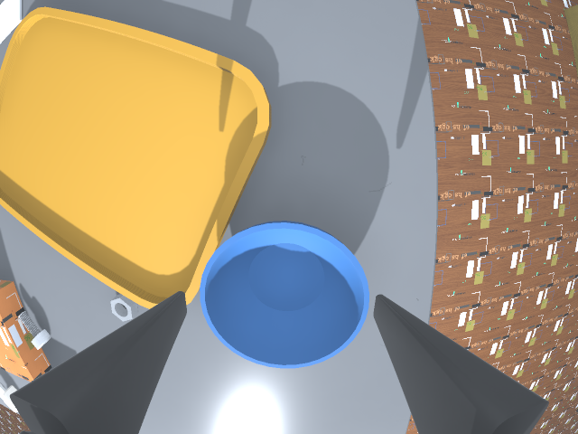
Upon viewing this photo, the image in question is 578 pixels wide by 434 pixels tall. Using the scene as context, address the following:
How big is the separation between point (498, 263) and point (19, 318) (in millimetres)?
1348

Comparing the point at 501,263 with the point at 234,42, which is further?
the point at 501,263

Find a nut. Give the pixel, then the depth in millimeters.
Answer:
(122, 309), 202 millimeters

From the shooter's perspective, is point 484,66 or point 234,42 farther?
point 484,66

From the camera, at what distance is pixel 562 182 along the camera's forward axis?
85.9 centimetres

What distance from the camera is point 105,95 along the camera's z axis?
162mm

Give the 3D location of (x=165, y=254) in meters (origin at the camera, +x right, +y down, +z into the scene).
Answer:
(-0.084, 0.025, 0.188)

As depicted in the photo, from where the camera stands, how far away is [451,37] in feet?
2.513

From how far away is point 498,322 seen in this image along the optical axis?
1025 millimetres

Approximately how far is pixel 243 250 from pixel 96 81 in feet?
0.513

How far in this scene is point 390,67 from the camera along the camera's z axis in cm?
15.5

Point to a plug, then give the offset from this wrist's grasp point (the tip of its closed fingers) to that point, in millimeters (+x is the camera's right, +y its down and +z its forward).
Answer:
(7, 395), offset (-436, 234, 101)

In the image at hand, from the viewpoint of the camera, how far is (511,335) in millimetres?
1045

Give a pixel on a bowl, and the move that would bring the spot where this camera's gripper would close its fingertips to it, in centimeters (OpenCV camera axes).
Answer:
[284, 295], offset (0.2, 0.6, 4.5)

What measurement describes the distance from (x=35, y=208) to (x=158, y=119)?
14.4cm

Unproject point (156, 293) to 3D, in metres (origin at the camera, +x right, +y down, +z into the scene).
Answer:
(-0.097, 0.056, 0.196)

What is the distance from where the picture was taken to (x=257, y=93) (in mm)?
151

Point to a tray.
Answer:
(125, 148)

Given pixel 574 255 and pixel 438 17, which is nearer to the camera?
pixel 438 17

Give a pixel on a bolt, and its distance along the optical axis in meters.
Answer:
[34, 331], 0.208 meters

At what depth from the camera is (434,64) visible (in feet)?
2.614

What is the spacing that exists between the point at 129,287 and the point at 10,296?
17.7 cm
